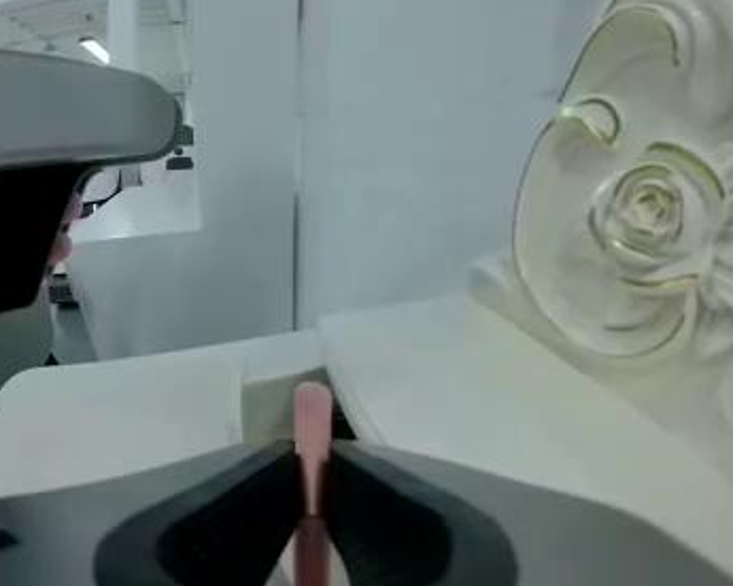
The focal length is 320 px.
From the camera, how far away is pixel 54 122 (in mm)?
53

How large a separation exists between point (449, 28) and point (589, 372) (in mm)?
333

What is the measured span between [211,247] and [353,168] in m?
0.440

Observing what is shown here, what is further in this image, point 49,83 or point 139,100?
point 139,100

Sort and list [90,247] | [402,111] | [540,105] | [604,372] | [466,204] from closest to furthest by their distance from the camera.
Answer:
1. [604,372]
2. [540,105]
3. [466,204]
4. [402,111]
5. [90,247]

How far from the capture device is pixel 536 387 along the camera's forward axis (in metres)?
0.164

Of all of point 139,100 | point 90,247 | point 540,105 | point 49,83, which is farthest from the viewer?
point 90,247

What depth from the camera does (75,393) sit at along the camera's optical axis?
0.201m

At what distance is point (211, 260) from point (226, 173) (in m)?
0.223

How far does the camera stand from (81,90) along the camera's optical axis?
0.185 feet

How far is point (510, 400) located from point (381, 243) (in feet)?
1.116

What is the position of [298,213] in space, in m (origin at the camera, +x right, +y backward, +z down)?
(-0.175, -0.811, -0.210)

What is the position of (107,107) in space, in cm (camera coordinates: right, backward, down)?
(-7.1, -6.4, -5.3)

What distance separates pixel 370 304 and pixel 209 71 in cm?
62.4

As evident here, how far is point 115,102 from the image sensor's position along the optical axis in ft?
0.214

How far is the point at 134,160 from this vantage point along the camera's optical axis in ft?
0.252

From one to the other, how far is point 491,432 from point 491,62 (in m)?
0.291

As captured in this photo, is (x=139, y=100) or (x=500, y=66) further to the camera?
(x=500, y=66)

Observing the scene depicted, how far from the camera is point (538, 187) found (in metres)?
0.181

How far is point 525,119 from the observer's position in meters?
0.234

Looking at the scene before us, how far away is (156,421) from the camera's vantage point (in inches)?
7.91

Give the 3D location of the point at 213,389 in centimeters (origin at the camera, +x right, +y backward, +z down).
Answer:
(-12.5, -24.1, 8.2)

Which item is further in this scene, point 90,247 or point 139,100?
point 90,247
